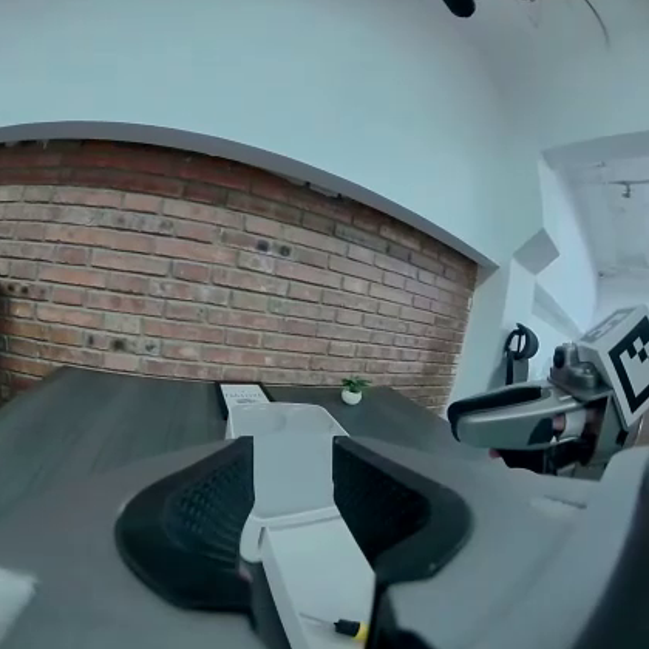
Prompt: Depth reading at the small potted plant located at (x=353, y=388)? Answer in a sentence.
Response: The camera is 701 millimeters from the small potted plant located at (x=353, y=388).

